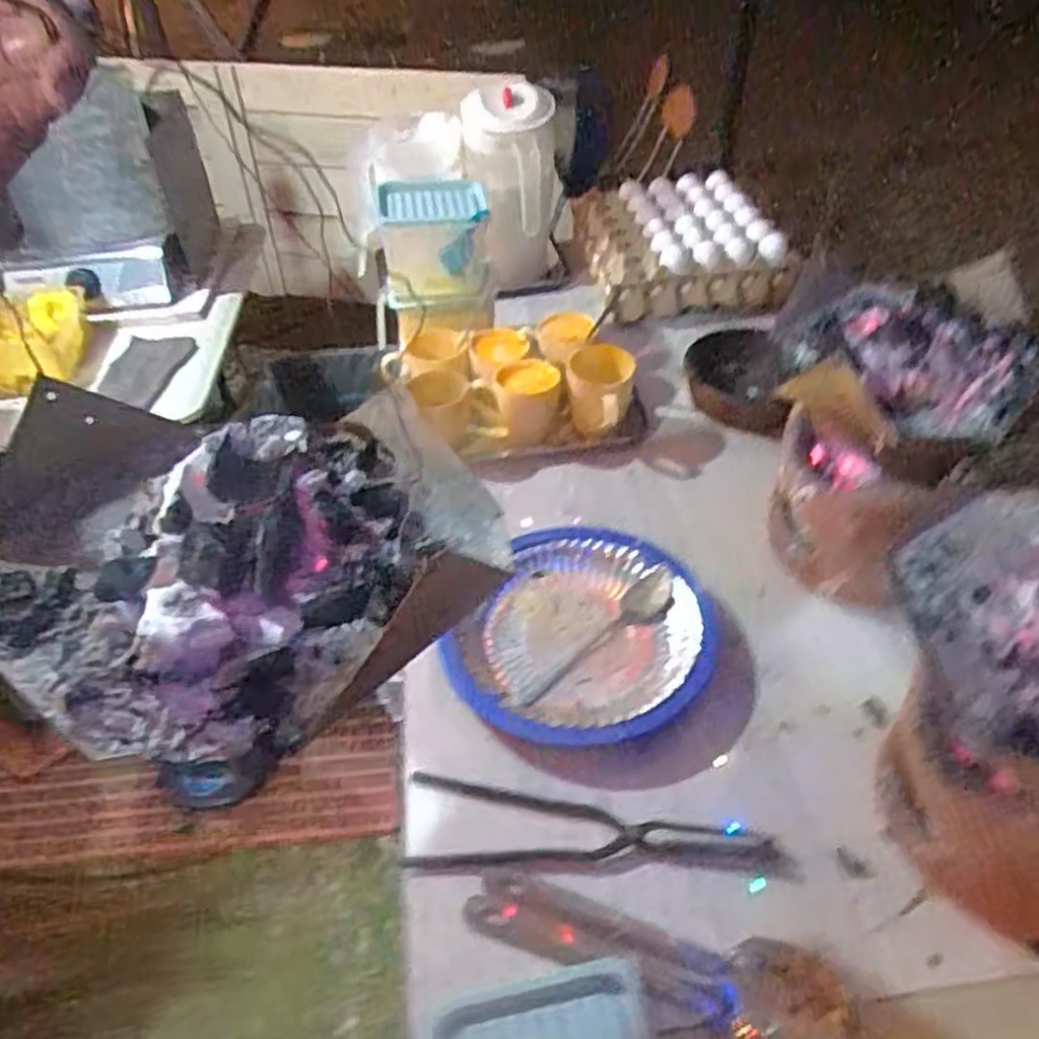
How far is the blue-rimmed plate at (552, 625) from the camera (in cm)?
73.8
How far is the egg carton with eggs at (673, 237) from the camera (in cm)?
123.9
